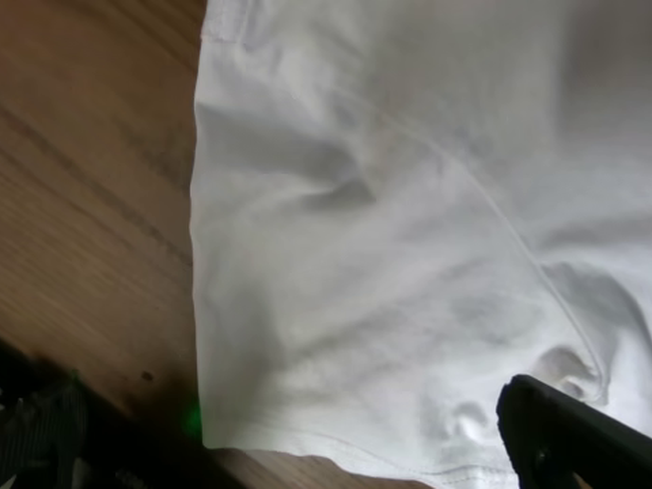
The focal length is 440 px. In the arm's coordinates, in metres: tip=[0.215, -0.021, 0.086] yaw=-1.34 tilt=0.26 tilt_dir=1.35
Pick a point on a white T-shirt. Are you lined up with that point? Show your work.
White T-shirt: pixel (457, 226)
Going straight down, the gripper lands at: (344, 248)
Error right in the image ≈ 0.043 m
Error up in the image ≈ 0.013 m
Image right, in the arm's axes = (cos(yaw), sin(yaw)) = (cos(-1.34), sin(-1.34)) = (0.229, -0.973)
Image up, in the arm's axes = (-sin(yaw), cos(yaw)) = (0.973, 0.229)
Move = error right × image right + error up × image up = 0.043 × (0.229, -0.973) + 0.013 × (0.973, 0.229) = (0.022, -0.039) m
Goal = tip + move = (0.215, -0.021) + (0.022, -0.039) = (0.237, -0.060) m
Length of the move = √(0.022² + (-0.039)²) = 0.045 m
Lined up (within 0.02 m)? 0.045 ≥ 0.02, so no
